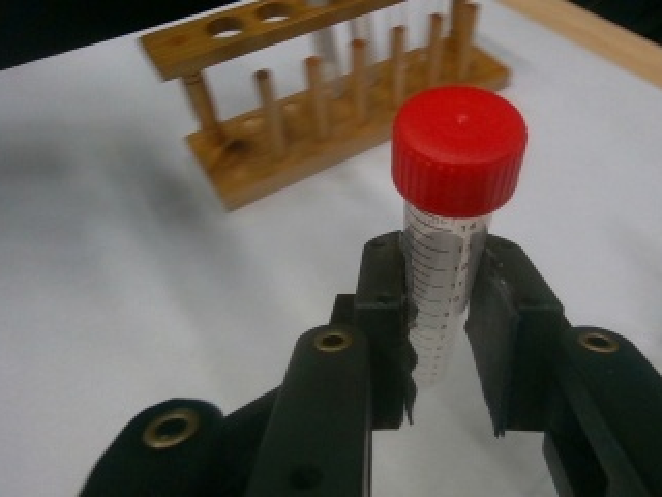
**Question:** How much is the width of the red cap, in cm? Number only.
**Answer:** 1.8

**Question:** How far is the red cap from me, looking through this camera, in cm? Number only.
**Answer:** 6.4

